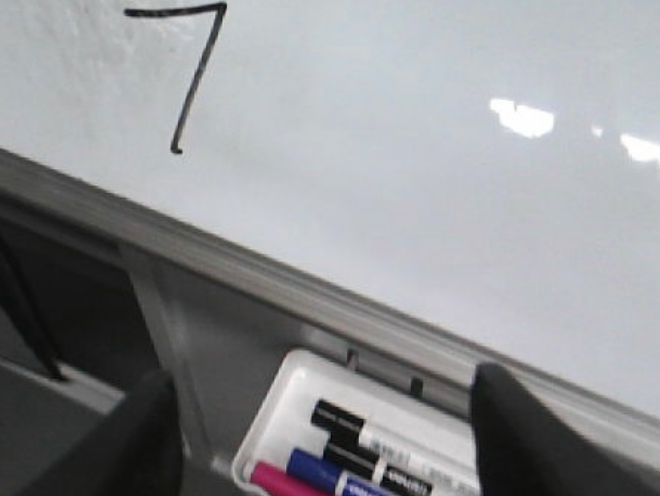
(1) Going by depth from the camera, is point <0, 245> the nearer one relative to point <625, 392>? Yes or no?
Solution: No.
(2) From the camera's point of view, which is nearer: point <338, 355> or point <281, 51>?
Solution: Point <281, 51>.
(3) What's the range from the camera to point <513, 441>?
Solution: 95 millimeters.
(4) distance from camera to point <85, 138>?
Solution: 325 millimeters.
(5) Let me know the depth of point <616, 434>.
Solution: 269 millimeters.
(6) Point <281, 51> from point <513, 441>, distance?
Solution: 220 millimeters.
